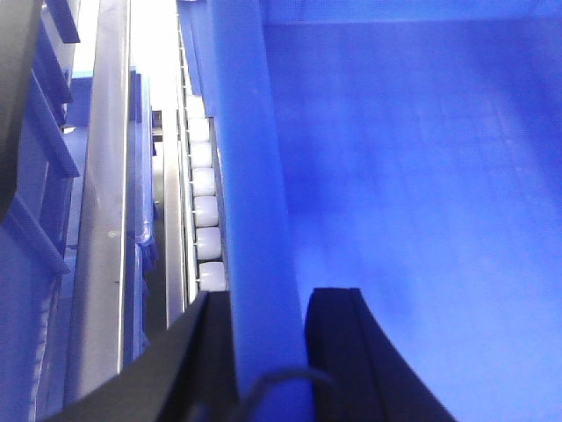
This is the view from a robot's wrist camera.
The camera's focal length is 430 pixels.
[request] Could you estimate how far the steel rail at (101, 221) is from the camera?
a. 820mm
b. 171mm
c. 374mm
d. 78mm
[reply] c
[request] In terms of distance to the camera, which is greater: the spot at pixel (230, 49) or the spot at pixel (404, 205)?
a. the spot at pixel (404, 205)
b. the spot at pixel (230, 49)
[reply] a
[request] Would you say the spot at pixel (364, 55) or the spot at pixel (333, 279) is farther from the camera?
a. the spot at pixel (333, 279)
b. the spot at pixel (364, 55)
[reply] b
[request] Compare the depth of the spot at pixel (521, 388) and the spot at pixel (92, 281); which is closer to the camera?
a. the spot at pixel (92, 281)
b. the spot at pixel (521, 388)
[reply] b
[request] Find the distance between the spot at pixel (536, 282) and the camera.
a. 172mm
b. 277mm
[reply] b
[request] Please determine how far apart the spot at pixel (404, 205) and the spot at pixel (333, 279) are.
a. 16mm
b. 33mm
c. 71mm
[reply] c
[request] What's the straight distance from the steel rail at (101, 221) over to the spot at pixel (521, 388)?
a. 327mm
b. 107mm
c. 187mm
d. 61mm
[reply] a
